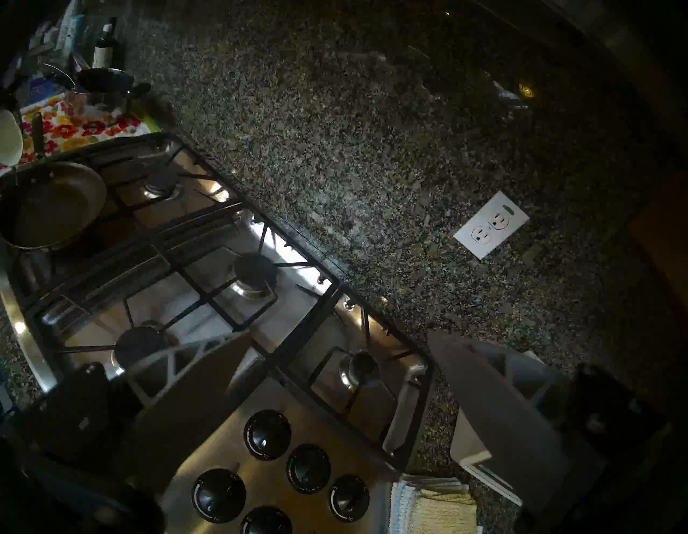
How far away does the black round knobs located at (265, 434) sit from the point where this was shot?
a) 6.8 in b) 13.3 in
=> b
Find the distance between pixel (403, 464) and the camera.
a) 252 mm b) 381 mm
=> b
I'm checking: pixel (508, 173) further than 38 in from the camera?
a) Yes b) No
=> b
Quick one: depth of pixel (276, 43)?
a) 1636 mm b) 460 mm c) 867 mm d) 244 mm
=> b
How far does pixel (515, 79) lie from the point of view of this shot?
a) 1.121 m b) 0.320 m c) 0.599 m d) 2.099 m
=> b
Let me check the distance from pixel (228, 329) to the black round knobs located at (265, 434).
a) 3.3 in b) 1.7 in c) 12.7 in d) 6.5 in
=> d
